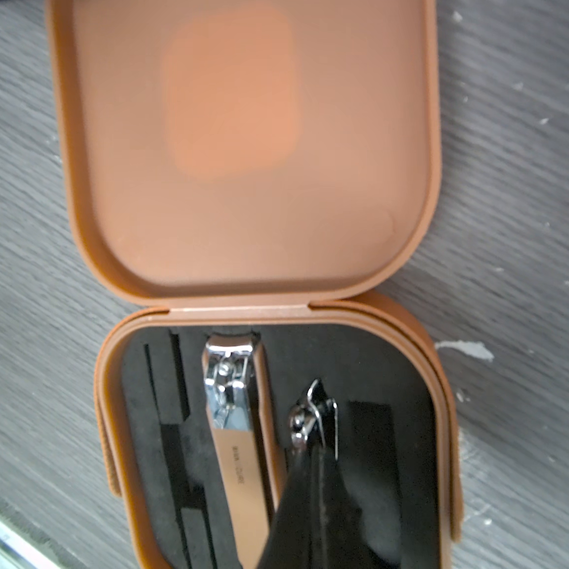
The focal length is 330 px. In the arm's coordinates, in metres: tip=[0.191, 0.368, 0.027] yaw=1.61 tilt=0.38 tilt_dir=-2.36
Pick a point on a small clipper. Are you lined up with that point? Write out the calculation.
Small clipper: pixel (313, 412)
Where the gripper would land: (338, 428)
Gap right in the picture ~ -0.002 m
Gap up in the picture ~ 0.017 m
Picture right, in the arm's axes = (cos(yaw), sin(yaw)) = (cos(1.61), sin(1.61)) = (-0.039, 0.999)
Picture up, in the arm's axes = (-sin(yaw), cos(yaw)) = (-0.999, -0.039)
Move = gap right * picture right + gap up * picture up = -0.002 * (-0.039, 0.999) + 0.017 * (-0.999, -0.039) = (-0.017, -0.003) m
Target = tip + move = (0.191, 0.368) + (-0.017, -0.003) = (0.174, 0.365) m
Distance to move = sqrt((-0.017)**2 + (-0.003)**2) = 0.017 m
Lined up (within 0.02 m)? 0.017 < 0.02, so yes
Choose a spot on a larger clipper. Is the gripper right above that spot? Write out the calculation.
Larger clipper: pixel (235, 428)
Where the gripper would land: (338, 428)
Gap right in the picture ~ -0.025 m
Gap up in the picture ~ 0.009 m
Picture right, in the arm's axes = (cos(yaw), sin(yaw)) = (cos(1.61), sin(1.61)) = (-0.039, 0.999)
Picture up, in the arm's axes = (-sin(yaw), cos(yaw)) = (-0.999, -0.039)
Move = gap right * picture right + gap up * picture up = -0.025 * (-0.039, 0.999) + 0.009 * (-0.999, -0.039) = (-0.008, -0.025) m
Target = tip + move = (0.191, 0.368) + (-0.008, -0.025) = (0.183, 0.343) m
Distance to move = sqrt((-0.008)**2 + (-0.025)**2) = 0.026 m
Lined up (within 0.02 m)? 0.026 >= 0.02, so no
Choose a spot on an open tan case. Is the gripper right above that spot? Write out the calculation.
Open tan case: pixel (251, 146)
Where the gripper would land: (338, 428)
Gap right in the picture ~ -0.023 m
Gap up in the picture ~ 0.083 m
Picture right, in the arm's axes = (cos(yaw), sin(yaw)) = (cos(1.61), sin(1.61)) = (-0.039, 0.999)
Picture up, in the arm's axes = (-sin(yaw), cos(yaw)) = (-0.999, -0.039)
Move = gap right * picture right + gap up * picture up = -0.023 * (-0.039, 0.999) + 0.083 * (-0.999, -0.039) = (-0.082, -0.026) m
Target = tip + move = (0.191, 0.368) + (-0.082, -0.026) = (0.109, 0.342) m
Distance to move = sqrt((-0.082)**2 + (-0.026)**2) = 0.086 m
Lined up (within 0.02 m)? 0.086 >= 0.02, so no
